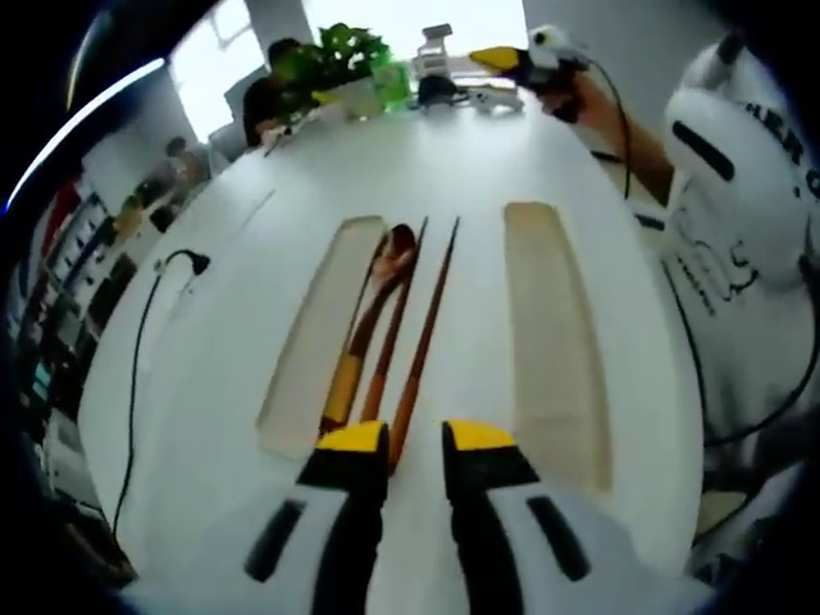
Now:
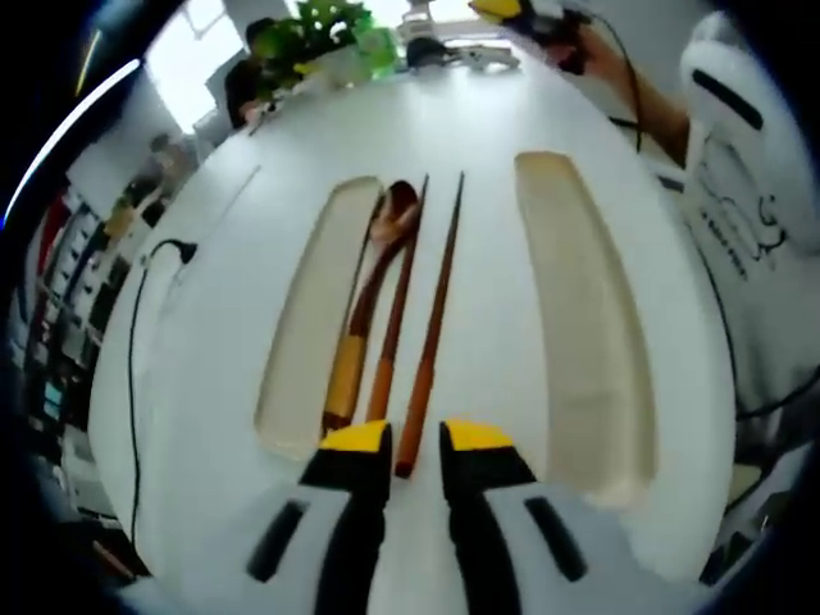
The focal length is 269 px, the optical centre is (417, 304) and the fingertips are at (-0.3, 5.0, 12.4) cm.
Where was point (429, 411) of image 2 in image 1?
[412, 422]
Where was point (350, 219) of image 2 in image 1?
[355, 255]
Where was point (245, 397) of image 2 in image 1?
[249, 405]
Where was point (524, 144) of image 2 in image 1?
[516, 193]
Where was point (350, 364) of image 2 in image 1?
[347, 379]
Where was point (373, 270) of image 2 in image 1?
[373, 302]
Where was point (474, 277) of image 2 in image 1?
[459, 312]
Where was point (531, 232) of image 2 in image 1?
[512, 279]
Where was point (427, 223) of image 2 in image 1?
[422, 262]
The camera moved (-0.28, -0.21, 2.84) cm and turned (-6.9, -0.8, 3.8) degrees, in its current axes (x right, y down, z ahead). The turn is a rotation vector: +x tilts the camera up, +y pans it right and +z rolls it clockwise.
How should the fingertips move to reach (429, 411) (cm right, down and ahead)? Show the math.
Match in image 1: (412, 422)
Lens distortion: too large to triangulate
Estimated depth ≈ 12.9 cm
Right of the camera ≈ 0.6 cm
Down from the camera ≈ 5.5 cm
Offset = (right, down, depth) − fingertips = (0.6, 5.5, 12.9) − (-0.3, 5.0, 12.4) = (0.9, 0.5, 0.5) cm
Is that point where the fingertips would close? yes
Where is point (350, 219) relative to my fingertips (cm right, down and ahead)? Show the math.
Match in image 1: (355, 255)
Lens distortion: small
With the camera's turn undone = (355, 255) rotated by (6.9, 0.8, -3.8) degrees = (353, 225)
Shift in y = 225 − 219 = 6 px, too small to triangulate
Estimated depth ≈ 21.6 cm
Right of the camera ≈ -5.8 cm
Down from the camera ≈ -7.2 cm
Offset = (right, down, depth) − fingertips = (-5.8, -7.2, 21.6) − (-0.3, 5.0, 12.4) = (-5.5, -12.2, 9.2) cm
Is that point where the fingertips would close? no
